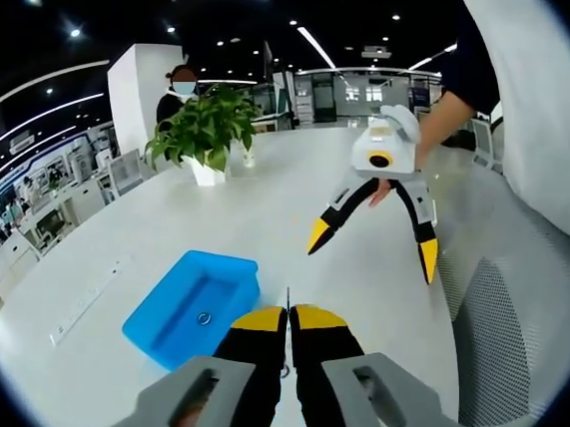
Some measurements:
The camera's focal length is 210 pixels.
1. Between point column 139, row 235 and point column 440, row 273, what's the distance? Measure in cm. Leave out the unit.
65.3
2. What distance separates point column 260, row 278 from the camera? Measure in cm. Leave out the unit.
30.1
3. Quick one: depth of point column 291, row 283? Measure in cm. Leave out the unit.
28.5
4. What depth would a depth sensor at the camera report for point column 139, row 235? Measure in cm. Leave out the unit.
45.5
